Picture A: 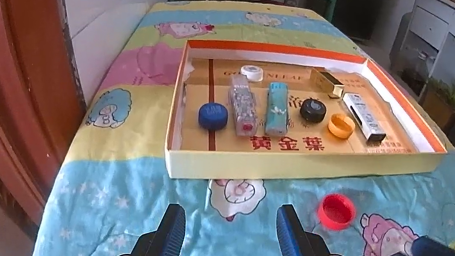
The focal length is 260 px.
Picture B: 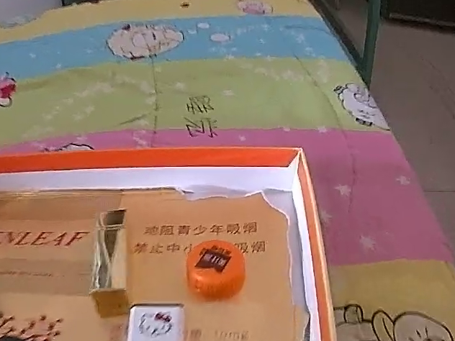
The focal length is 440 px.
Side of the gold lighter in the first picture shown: right.
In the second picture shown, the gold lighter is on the left.
